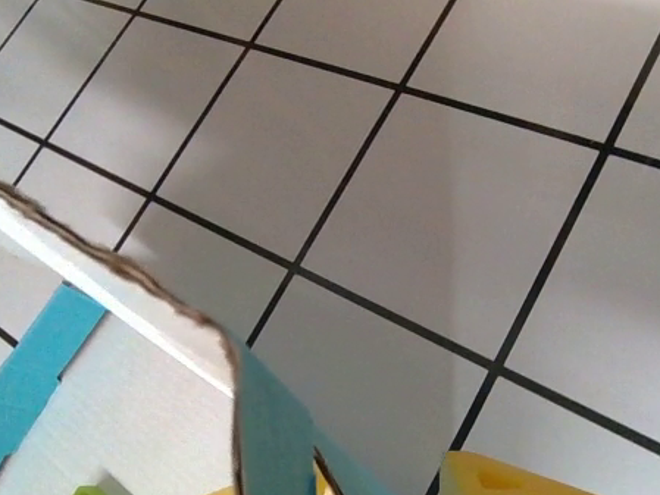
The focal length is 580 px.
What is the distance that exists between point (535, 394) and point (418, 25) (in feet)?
0.614

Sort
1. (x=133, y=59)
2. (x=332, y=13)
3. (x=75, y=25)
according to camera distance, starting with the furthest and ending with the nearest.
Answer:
1. (x=75, y=25)
2. (x=133, y=59)
3. (x=332, y=13)

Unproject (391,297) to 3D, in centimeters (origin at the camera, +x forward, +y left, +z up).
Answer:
(23.9, -2.6, -2.1)

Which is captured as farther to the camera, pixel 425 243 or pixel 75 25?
pixel 75 25

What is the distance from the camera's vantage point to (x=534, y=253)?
0.732 feet

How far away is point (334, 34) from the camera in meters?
0.308

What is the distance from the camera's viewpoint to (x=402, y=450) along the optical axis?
213 mm

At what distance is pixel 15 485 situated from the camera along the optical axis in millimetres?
274

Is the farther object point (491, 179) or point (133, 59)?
point (133, 59)

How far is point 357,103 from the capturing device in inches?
11.22

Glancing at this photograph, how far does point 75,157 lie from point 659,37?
0.309m

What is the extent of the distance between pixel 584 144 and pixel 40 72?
341mm

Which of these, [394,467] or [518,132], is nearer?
[394,467]

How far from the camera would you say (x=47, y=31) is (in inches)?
16.14

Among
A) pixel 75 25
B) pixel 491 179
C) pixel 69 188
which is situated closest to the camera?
pixel 491 179

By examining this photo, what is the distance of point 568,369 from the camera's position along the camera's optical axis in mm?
202

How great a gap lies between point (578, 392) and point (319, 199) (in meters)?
0.140

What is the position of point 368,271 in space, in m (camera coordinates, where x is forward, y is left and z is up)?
(0.248, -0.017, -0.010)

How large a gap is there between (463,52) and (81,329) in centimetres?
22.4

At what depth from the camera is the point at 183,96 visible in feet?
1.097

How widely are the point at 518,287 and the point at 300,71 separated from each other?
0.537 ft

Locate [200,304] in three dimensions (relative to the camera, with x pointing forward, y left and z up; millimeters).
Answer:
(274, 60, -27)

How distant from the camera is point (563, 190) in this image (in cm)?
22.8
